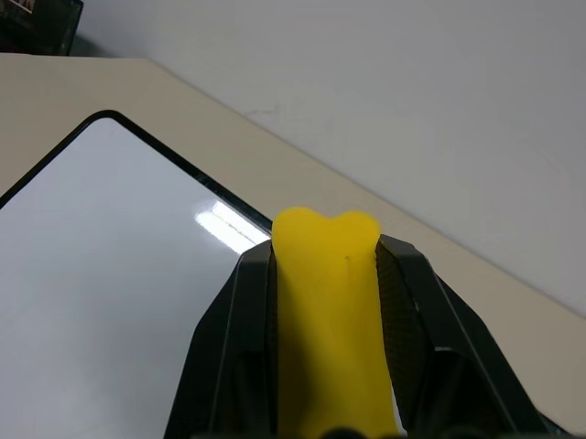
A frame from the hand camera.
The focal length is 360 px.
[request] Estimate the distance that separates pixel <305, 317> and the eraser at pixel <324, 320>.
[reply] 0.2 inches
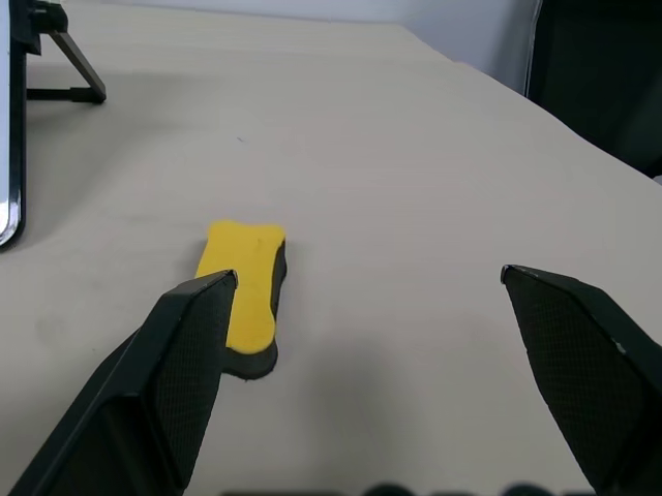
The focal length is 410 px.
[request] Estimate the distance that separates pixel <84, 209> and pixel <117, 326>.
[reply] 3.1 inches
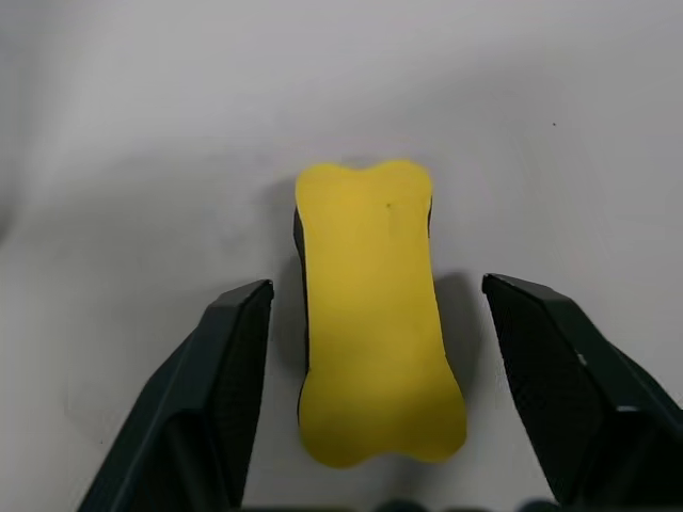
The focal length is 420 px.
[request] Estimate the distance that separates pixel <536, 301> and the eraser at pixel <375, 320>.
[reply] 1.3 inches
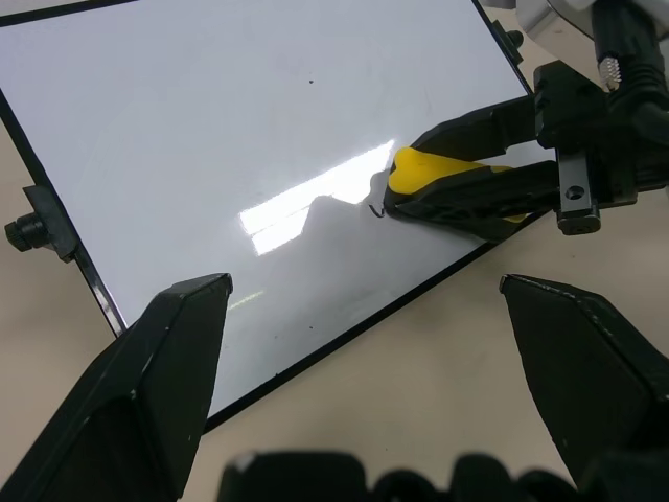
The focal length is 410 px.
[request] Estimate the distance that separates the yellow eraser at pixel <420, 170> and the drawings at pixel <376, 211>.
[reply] 1.0 inches
